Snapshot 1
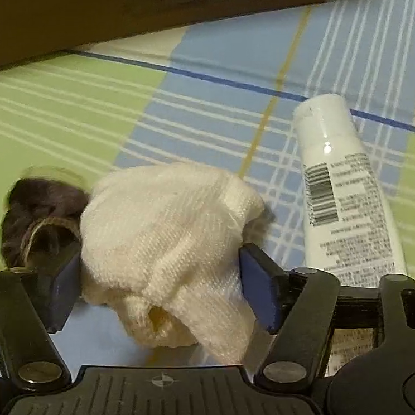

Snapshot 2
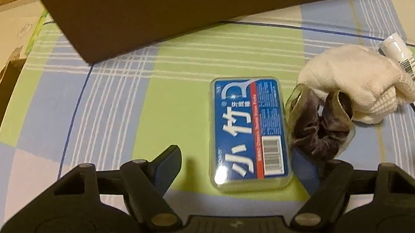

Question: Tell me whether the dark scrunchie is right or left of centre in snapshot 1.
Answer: left

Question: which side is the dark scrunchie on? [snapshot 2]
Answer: right

